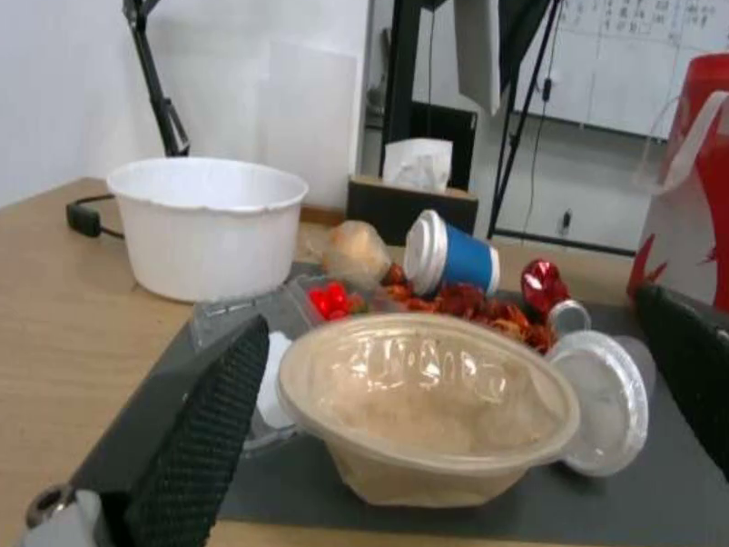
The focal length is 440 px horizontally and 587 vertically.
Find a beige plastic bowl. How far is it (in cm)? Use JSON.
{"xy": [433, 412], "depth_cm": 33.6}
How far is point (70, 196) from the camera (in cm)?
67.9
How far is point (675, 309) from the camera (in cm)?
9.9
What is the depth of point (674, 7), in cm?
238.1
